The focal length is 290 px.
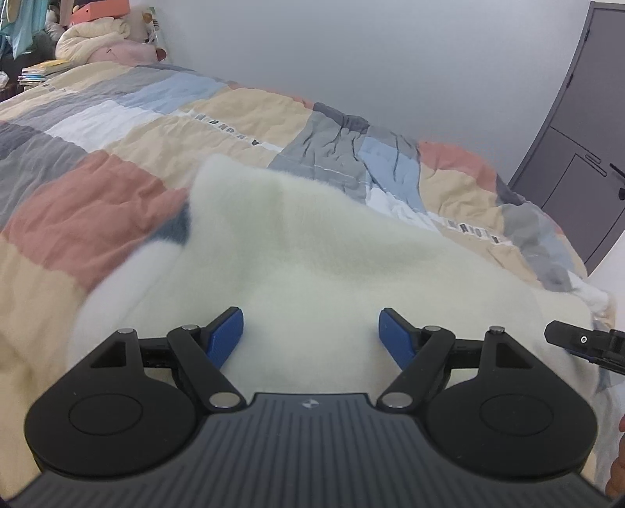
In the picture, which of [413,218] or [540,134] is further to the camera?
[540,134]

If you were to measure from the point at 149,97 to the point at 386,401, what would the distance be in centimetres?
67.3

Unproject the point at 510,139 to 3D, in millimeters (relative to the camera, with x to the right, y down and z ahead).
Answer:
(1271, -673, 1465)

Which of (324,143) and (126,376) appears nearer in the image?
(126,376)

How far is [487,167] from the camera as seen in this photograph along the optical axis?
2.162ft

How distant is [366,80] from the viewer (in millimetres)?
1426

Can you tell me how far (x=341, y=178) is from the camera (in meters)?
0.45

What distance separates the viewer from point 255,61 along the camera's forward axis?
143.1 centimetres

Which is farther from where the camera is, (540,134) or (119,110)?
(540,134)

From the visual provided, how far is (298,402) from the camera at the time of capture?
0.06 meters

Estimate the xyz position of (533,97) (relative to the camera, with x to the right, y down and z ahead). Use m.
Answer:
(1.379, -0.919, 1.252)

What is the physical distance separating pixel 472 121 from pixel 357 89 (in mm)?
720

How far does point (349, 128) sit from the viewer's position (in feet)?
2.17

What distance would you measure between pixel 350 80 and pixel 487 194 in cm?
115.9

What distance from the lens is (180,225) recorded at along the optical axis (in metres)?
0.18

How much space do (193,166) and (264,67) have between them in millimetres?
1433

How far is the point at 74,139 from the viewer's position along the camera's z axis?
0.31 m

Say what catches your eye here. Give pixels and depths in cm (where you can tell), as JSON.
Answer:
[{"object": "large cream fleece garment", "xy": [313, 250]}, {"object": "patchwork bedspread", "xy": [98, 203], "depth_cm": 24.0}, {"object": "dark grey door", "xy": [586, 137]}, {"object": "grey wall", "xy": [352, 59], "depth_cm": 136.0}]
